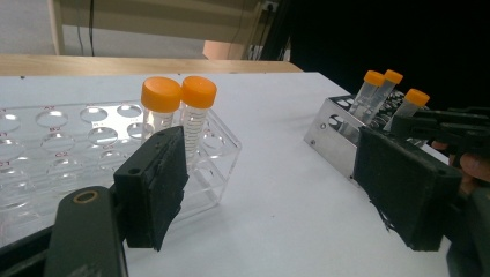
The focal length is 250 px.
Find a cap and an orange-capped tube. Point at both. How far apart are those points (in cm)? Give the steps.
Cap: at (415, 96), depth ≈ 26.1 cm
Orange-capped tube: at (161, 89), depth ≈ 13.2 cm
Gap in the image plane ≈ 22.4 cm
Depth gap = 26.1 - 13.2 = 12.9 cm
Distance = sqrt(gap in the image plane^2 + depth gap^2) = sqrt(22.4^2 + 12.9^2) = 25.8 cm
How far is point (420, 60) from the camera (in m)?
0.957
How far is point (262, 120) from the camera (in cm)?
38.4
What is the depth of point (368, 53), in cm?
112.2
